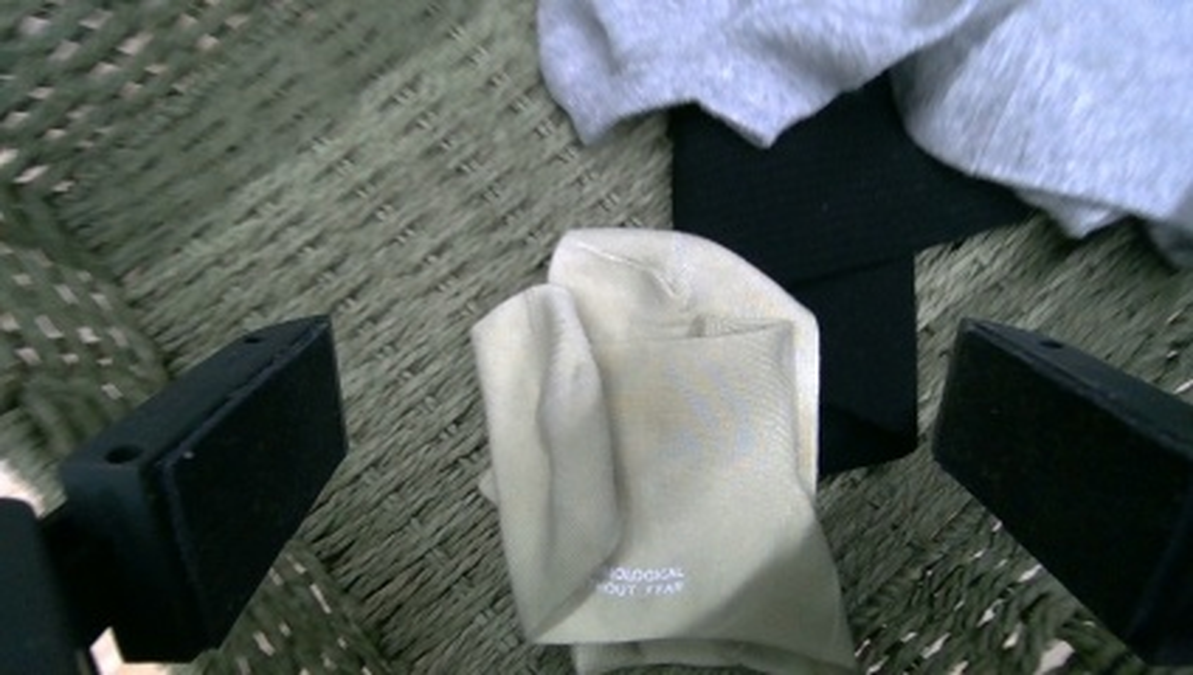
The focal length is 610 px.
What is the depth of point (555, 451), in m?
0.16
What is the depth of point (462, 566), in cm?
17.9
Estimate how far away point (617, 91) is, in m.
0.17
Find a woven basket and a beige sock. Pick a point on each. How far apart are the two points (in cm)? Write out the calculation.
Woven basket: at (282, 158), depth ~ 18.8 cm
Beige sock: at (648, 364), depth ~ 16.2 cm
Offset across the image ~ 12.7 cm
Depth offset = 18.8 - 16.2 = 2.6 cm
Total distance = sqrt(offset across the image**2 + depth offset**2) = sqrt(12.7**2 + 2.6**2) = 13.0 cm
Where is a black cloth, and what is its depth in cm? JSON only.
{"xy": [825, 206], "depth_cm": 16.8}
